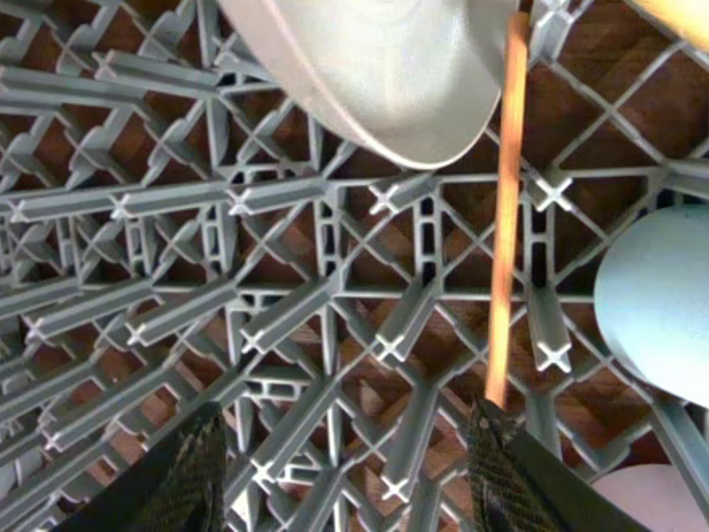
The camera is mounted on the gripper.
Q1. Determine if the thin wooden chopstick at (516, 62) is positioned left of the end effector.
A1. no

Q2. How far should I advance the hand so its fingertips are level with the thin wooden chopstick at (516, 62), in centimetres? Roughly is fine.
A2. 13

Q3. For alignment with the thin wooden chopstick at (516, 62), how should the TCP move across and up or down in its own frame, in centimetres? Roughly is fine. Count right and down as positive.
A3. [6, -5]

